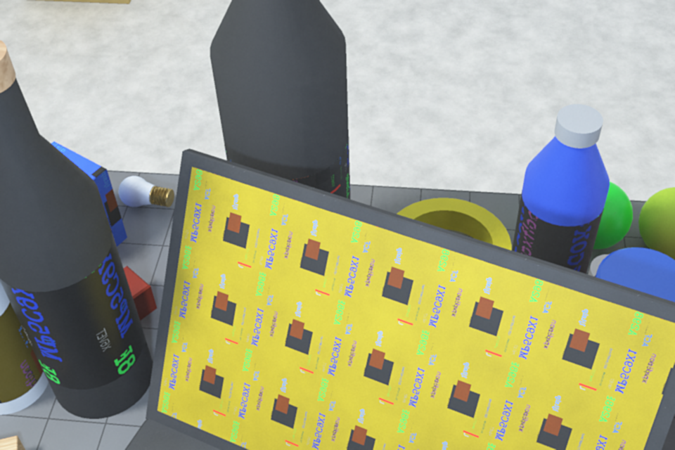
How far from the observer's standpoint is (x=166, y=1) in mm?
2611

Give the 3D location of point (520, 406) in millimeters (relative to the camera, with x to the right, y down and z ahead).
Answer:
(109, 108, 537)

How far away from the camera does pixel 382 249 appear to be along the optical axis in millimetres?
547

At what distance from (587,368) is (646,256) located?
0.091m

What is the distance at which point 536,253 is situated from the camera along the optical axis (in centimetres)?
66.7

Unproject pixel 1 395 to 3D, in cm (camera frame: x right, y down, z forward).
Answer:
(-24.3, 12.3, 65.4)

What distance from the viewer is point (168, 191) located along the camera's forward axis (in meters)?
0.795

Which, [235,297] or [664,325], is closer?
[664,325]

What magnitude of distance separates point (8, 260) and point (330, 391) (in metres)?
0.215

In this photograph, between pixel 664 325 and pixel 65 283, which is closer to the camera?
pixel 664 325

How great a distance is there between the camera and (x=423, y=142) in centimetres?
217.1

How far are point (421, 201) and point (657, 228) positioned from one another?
192 millimetres

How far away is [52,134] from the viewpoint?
2.230m

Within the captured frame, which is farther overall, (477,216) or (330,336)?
(477,216)

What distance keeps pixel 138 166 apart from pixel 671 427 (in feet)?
5.503

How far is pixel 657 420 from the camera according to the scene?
0.507 metres

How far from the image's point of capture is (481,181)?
207.4cm
